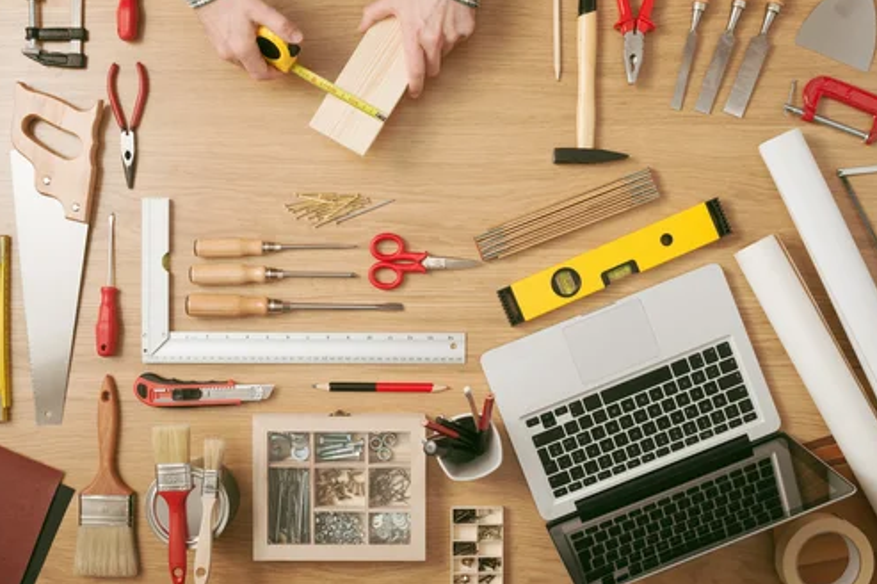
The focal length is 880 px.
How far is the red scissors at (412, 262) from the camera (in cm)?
141.3
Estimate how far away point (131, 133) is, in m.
1.419
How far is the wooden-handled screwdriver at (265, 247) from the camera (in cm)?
140.1
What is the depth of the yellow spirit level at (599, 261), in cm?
140.8
